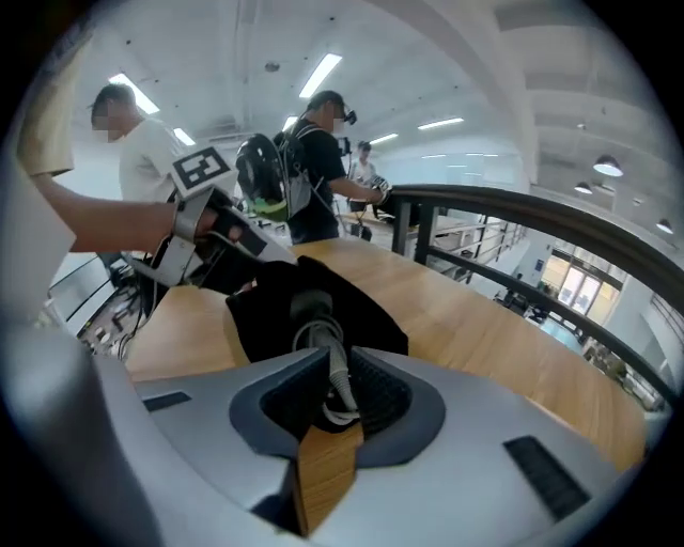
[INFO] depth of pixel (266, 262): 16.4 cm
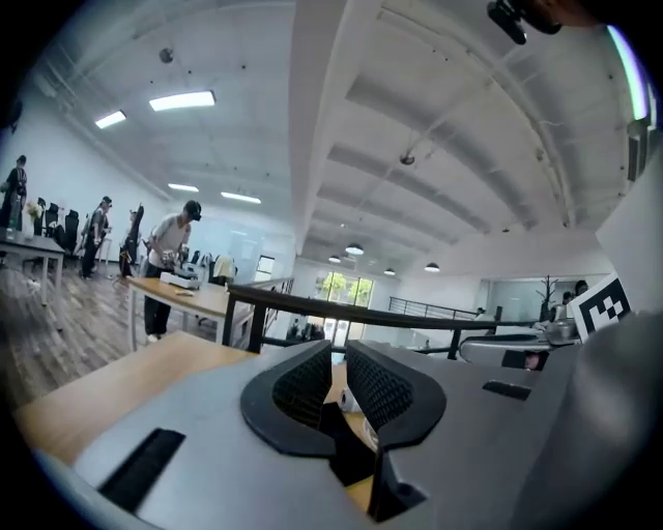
[INFO] depth of the hair dryer at (348, 401): 38.8 cm
